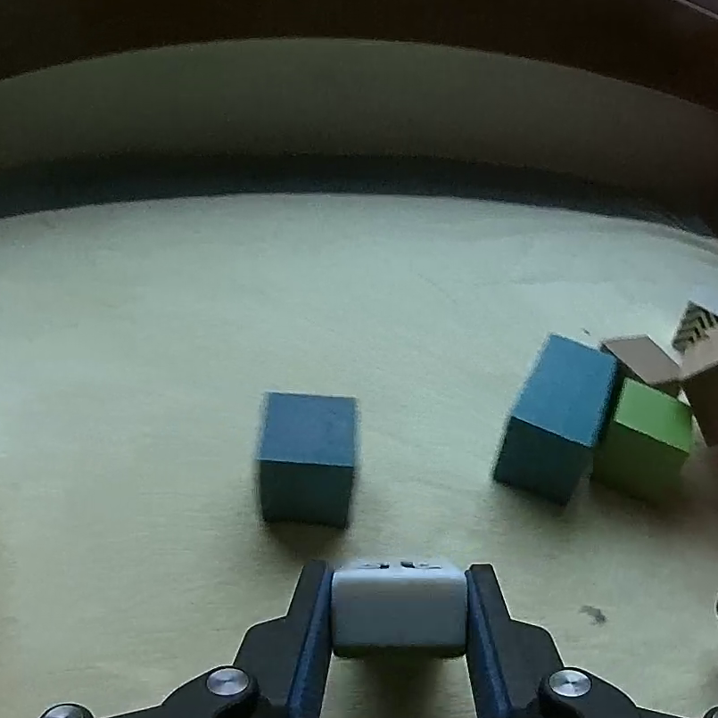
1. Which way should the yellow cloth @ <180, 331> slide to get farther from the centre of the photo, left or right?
left
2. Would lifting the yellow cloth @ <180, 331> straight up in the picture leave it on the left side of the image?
yes
